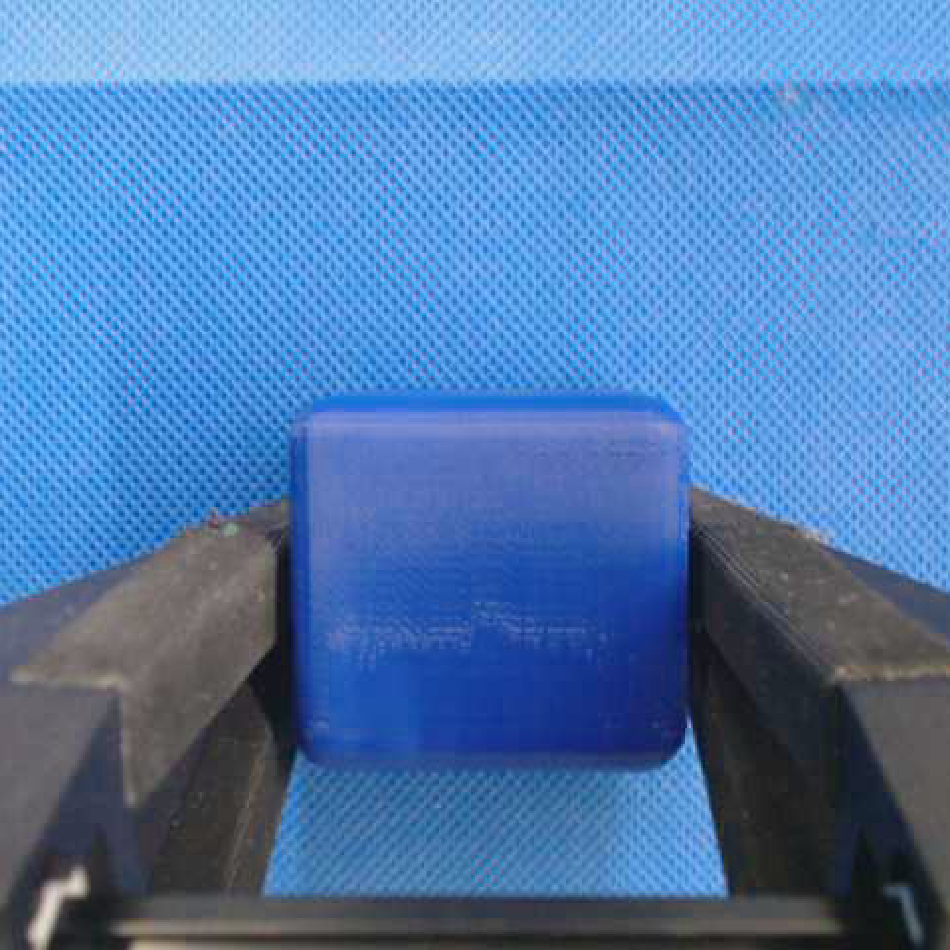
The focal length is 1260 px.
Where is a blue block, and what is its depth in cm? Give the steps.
Pixel: (491, 543)
Endpoints: (293, 581), (685, 581)
Size in pixels = 685 - 293 = 392 px
True size ≈ 4.0 cm
Distance = focal length · true size / size in pixels = 1260 · 4.0 / 392 = 12.9 cm
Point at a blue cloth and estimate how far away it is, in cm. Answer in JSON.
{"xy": [834, 226], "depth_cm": 16.3}
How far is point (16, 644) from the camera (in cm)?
10.3
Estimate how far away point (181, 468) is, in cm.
16.6
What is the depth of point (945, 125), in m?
0.16
